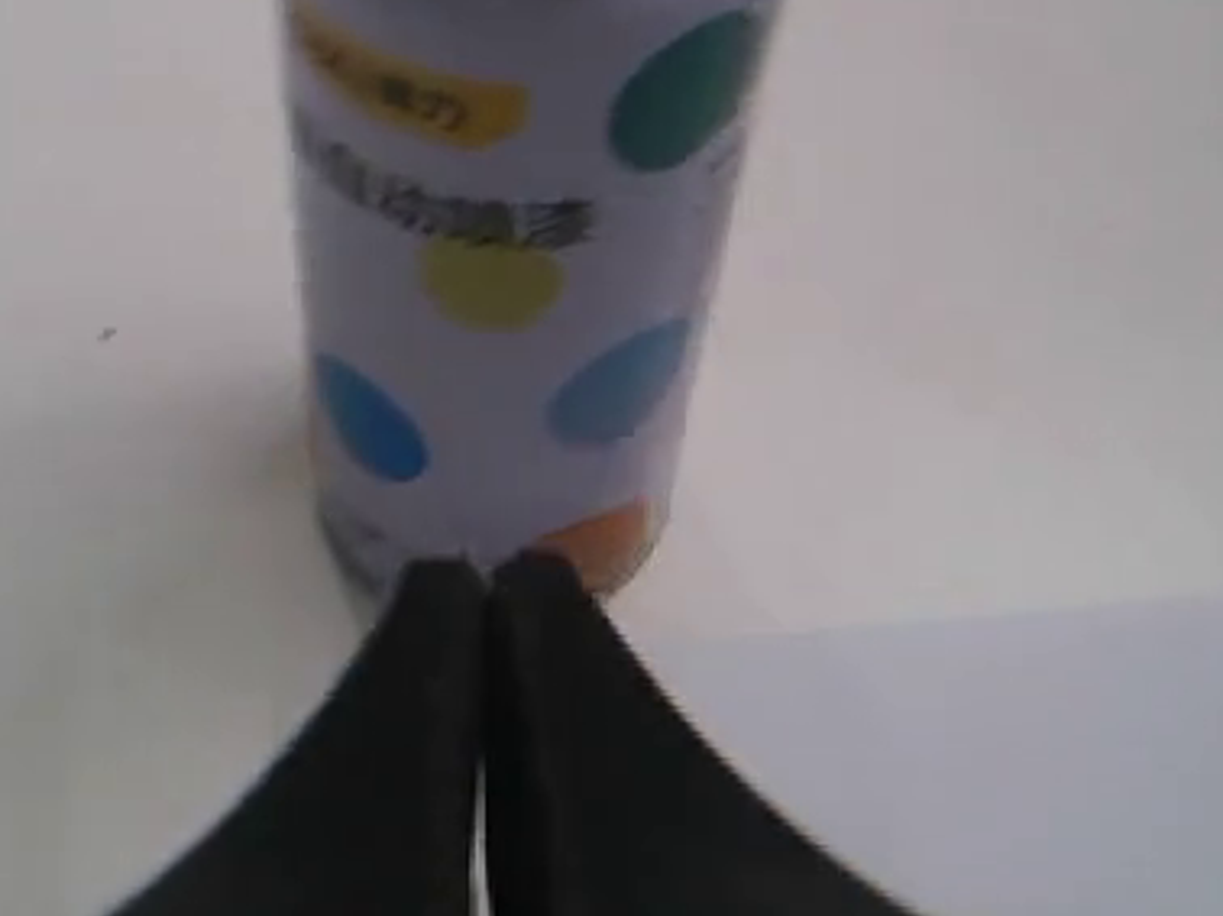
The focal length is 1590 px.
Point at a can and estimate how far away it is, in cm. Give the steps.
Position in the image: (528, 131)
Opposite edges: (286, 101), (752, 101)
Span in pixels = 752 - 286 = 466 px
True span ≈ 5.3 cm
Distance = focal length · true span / span in pixels = 1590 · 5.3 / 466 = 18.1 cm
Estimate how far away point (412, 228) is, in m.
0.180
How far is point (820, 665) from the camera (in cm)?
24.8
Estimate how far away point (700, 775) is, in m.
0.090
